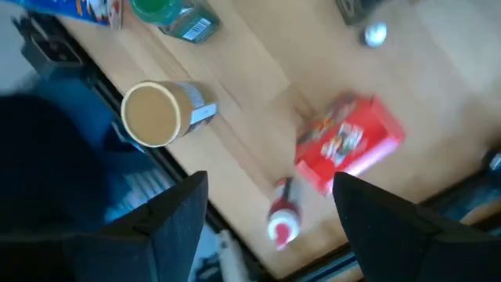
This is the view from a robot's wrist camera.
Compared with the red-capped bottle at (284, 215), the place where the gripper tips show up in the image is higher.
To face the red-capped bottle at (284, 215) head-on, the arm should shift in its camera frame down.
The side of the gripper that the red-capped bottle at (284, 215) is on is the right.
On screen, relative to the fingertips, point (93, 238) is lower.
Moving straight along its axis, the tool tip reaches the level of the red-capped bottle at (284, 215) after 0.104 m.
